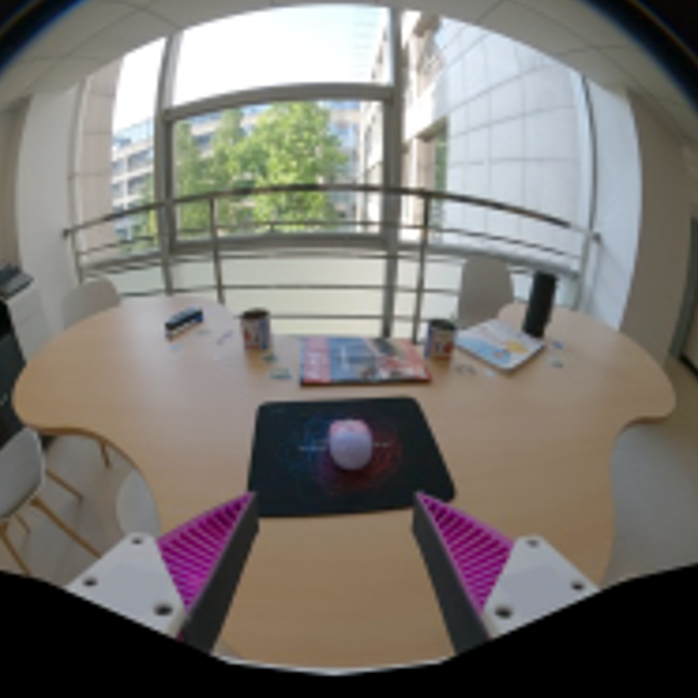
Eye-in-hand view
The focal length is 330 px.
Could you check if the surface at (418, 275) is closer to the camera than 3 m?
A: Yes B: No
A

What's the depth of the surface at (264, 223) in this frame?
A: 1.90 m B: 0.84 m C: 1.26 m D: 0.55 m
A

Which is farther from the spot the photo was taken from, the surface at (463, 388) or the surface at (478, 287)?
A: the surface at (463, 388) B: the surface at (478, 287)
B

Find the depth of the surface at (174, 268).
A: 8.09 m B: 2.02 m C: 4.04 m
B

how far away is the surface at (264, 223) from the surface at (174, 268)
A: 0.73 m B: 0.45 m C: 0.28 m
A

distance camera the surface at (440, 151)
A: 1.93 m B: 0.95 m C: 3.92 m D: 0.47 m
A

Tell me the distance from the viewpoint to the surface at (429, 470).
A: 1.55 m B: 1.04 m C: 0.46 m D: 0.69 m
C

